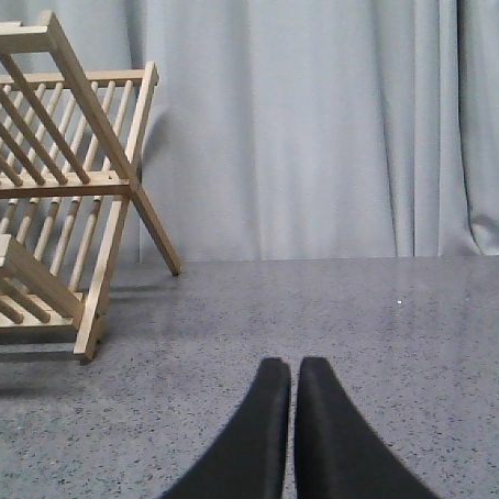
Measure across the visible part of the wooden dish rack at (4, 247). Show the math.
True size ≈ 23.5 cm
Edges: (61, 29), (61, 329)
Apparent size = 329 − 29 = 300 px
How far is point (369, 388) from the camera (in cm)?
39.5
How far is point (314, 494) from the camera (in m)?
0.08
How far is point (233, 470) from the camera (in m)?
0.07
